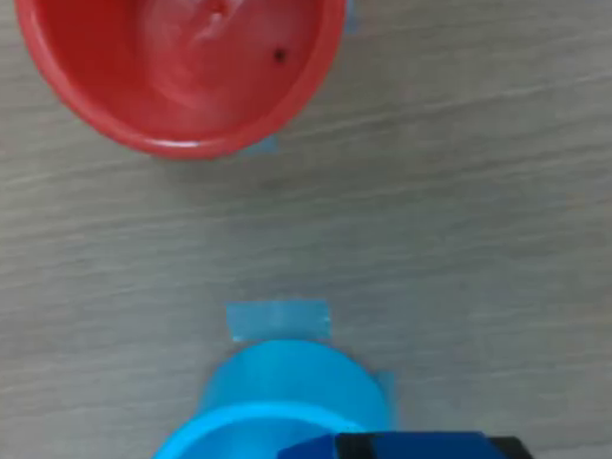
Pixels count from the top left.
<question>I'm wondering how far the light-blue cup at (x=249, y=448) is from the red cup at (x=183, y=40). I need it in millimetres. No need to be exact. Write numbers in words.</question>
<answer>one hundred seventy-five millimetres</answer>
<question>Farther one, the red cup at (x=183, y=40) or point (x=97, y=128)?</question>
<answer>the red cup at (x=183, y=40)</answer>
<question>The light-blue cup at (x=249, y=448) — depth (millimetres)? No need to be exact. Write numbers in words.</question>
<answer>three hundred seventeen millimetres</answer>
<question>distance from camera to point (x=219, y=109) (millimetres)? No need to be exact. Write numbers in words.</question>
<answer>two hundred seventy-seven millimetres</answer>
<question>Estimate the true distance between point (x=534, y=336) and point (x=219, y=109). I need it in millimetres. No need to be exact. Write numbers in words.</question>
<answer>one hundred sixty millimetres</answer>
